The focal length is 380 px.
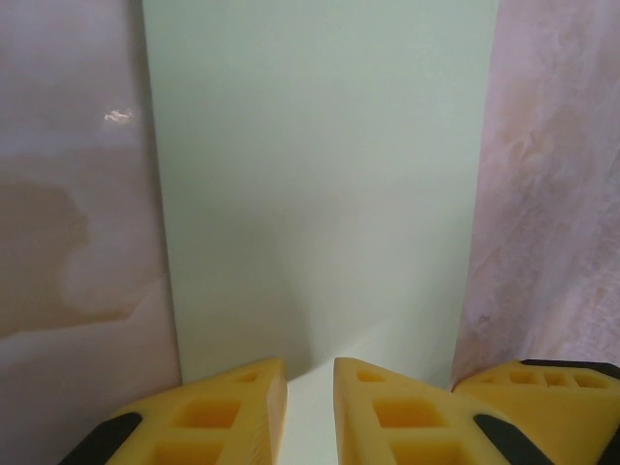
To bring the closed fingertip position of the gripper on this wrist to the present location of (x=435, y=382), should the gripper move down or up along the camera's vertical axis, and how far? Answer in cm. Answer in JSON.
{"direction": "down", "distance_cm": 2.2}

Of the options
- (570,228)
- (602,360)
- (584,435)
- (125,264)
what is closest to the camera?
(125,264)

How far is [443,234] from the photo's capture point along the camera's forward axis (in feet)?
0.39

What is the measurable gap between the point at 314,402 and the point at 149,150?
0.256ft

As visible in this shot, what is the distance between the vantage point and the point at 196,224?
6.9cm

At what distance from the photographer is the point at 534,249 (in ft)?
0.56

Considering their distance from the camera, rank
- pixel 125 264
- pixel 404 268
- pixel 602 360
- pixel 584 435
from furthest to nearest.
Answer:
pixel 602 360 > pixel 584 435 > pixel 404 268 > pixel 125 264

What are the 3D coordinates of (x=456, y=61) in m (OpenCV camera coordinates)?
(0.041, -0.046, 0.101)

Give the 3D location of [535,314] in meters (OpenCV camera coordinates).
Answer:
(0.119, 0.040, 0.194)

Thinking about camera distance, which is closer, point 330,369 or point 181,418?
point 181,418

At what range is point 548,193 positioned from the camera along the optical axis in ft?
0.53

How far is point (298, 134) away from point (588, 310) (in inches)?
10.87

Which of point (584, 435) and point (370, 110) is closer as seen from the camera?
point (370, 110)

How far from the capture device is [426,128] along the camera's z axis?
0.10 meters

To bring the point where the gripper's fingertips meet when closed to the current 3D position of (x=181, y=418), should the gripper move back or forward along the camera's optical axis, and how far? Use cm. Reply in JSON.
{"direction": "back", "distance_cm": 2.6}

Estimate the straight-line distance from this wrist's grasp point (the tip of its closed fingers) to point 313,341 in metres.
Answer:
0.008

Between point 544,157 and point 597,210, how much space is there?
9.0 centimetres

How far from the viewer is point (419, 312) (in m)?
0.12

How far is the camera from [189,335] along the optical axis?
0.07 m

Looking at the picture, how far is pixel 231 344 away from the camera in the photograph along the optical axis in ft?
0.27

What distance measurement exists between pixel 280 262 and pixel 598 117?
6.91 inches

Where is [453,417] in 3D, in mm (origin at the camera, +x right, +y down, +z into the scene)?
(25, 30, 63)

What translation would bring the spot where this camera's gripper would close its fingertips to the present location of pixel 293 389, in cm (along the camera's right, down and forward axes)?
(-0.4, 0.5, 0.4)

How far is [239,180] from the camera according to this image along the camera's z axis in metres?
0.07

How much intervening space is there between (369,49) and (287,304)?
0.194ft

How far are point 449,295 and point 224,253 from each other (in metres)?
0.09

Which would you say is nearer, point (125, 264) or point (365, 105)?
point (125, 264)
